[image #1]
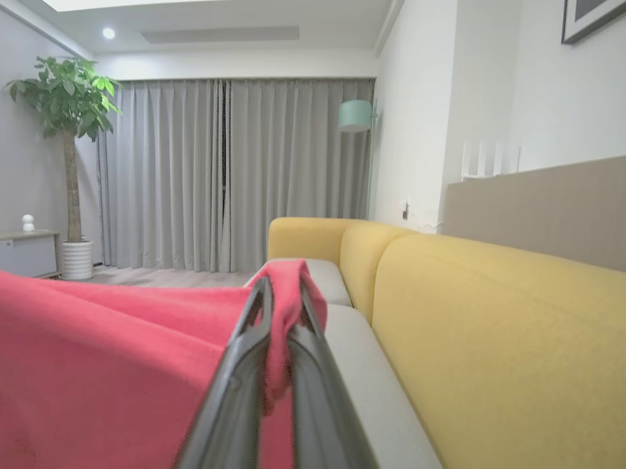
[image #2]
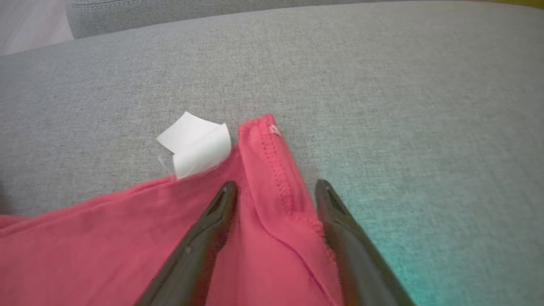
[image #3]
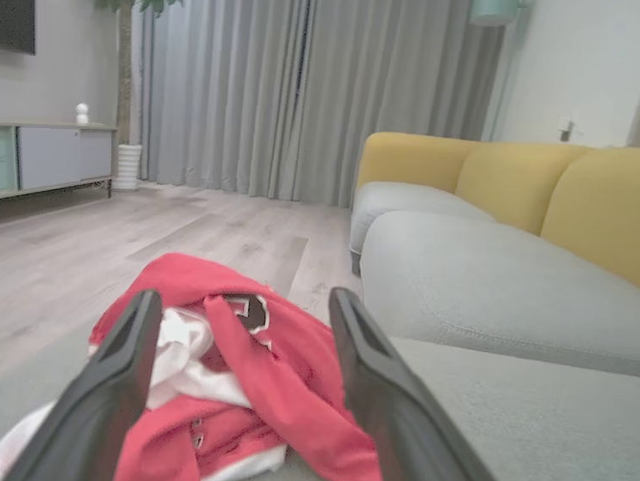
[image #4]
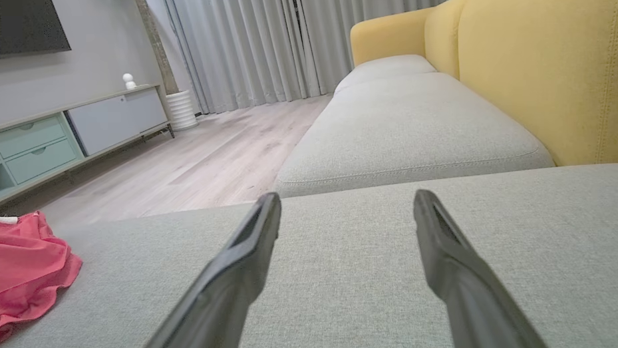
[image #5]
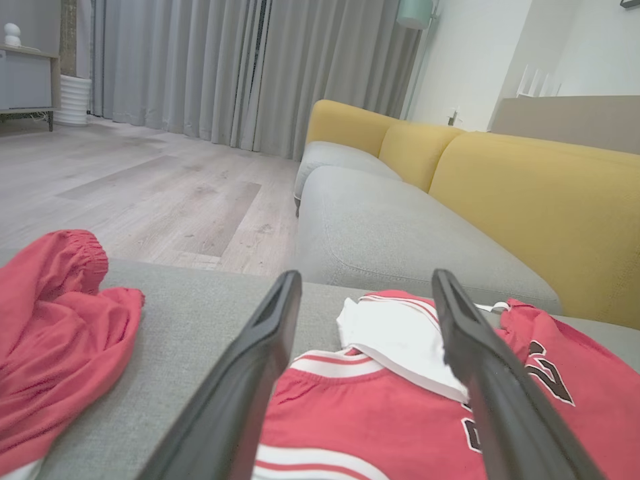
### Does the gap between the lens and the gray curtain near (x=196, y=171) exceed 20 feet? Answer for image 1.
No

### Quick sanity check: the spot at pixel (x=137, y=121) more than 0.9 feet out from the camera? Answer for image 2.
No

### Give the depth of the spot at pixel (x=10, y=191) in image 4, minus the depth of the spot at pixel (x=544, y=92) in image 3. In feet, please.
-2.7 feet

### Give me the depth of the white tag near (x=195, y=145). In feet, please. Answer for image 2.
0.3 feet

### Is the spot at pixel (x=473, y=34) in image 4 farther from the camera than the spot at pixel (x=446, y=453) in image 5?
Yes

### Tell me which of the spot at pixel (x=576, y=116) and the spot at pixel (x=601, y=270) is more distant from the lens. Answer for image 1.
The spot at pixel (x=576, y=116)

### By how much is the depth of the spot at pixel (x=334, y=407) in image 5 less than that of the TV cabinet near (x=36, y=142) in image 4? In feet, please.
5.9 feet

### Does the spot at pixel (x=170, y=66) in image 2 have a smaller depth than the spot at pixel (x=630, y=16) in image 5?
Yes

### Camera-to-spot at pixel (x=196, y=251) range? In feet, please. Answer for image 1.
11.3 feet

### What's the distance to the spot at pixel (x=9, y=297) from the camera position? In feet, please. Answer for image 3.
3.8 feet

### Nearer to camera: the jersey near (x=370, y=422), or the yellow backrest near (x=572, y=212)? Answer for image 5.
The jersey

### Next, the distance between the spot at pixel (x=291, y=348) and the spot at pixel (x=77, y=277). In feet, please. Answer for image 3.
4.6 feet

